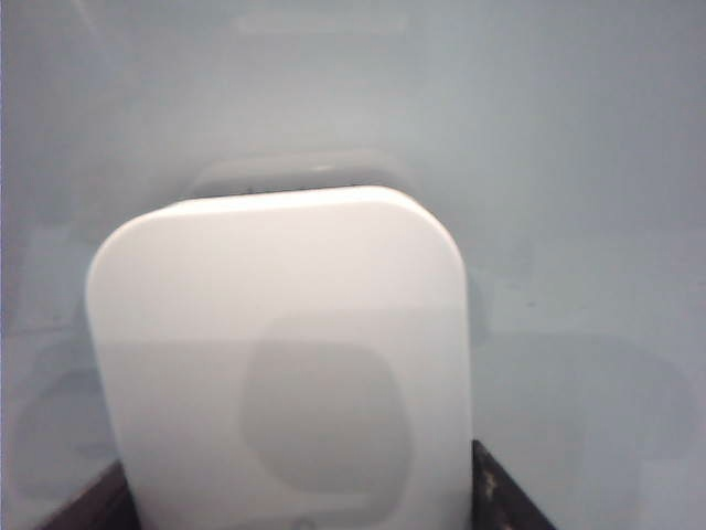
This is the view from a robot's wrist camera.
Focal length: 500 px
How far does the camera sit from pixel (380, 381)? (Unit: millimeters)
About 81 mm.
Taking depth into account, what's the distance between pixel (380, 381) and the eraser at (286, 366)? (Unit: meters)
About 0.015 m.
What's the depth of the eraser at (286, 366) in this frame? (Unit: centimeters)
About 8.0 cm.
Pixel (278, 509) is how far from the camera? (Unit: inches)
About 3.4 in.
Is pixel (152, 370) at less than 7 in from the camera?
Yes.
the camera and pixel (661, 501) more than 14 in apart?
No.
